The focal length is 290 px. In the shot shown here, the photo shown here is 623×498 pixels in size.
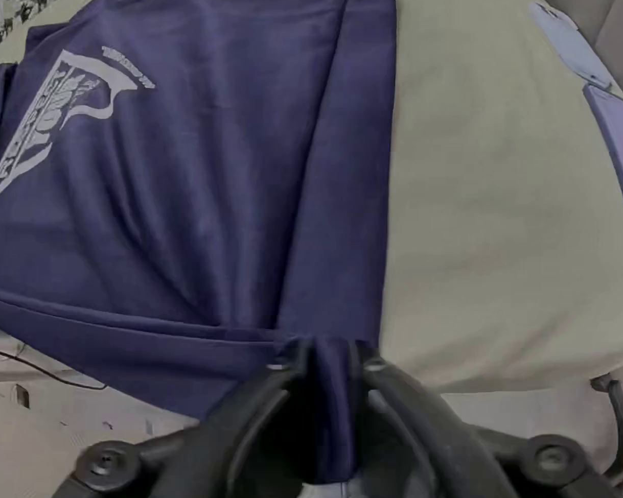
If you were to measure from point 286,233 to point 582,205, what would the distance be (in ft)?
0.682

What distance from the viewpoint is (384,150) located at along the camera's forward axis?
5.97 inches

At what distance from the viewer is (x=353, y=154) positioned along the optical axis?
14.6 cm

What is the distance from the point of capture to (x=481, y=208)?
0.155 metres

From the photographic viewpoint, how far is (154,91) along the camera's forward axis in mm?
175

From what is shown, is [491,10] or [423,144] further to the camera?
[491,10]

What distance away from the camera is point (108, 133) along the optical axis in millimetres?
167

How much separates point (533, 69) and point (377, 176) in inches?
8.27

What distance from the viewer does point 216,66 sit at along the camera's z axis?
0.173 m

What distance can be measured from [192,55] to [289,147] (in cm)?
12.9

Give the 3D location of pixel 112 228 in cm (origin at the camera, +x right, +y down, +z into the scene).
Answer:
(-11.8, -0.9, 14.7)

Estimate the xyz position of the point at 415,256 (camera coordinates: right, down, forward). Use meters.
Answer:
(0.056, 0.005, 0.151)

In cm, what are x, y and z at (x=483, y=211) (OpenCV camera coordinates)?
(10.4, -2.1, 15.4)

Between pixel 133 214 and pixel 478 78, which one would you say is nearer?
pixel 133 214

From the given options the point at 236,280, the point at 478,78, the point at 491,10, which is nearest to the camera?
the point at 236,280

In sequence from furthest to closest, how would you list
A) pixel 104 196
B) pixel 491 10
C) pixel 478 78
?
pixel 491 10 > pixel 478 78 > pixel 104 196

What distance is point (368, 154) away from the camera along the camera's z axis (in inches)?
5.80

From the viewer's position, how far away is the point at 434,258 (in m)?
0.150

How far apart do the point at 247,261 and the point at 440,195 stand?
11.5 cm

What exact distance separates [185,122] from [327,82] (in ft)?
0.307

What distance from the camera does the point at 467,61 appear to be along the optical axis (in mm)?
180

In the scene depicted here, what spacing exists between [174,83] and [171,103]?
2.2cm

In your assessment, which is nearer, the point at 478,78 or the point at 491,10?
the point at 478,78
